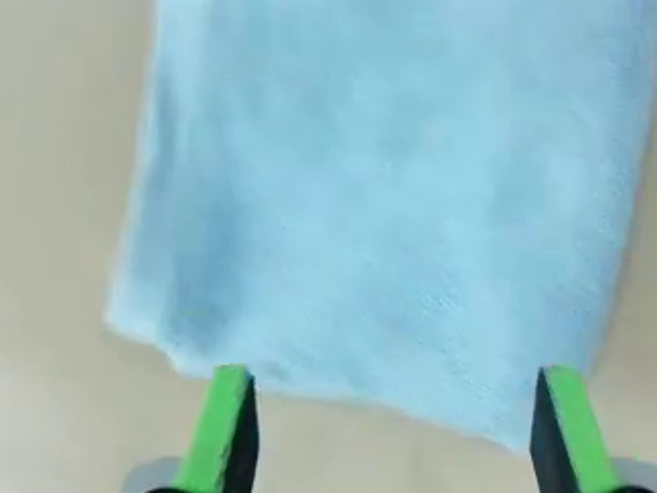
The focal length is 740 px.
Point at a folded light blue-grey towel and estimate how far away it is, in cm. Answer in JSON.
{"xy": [396, 134], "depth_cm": 25.6}
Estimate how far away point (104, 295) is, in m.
0.30
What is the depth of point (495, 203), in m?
0.25
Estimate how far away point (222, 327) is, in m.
0.28
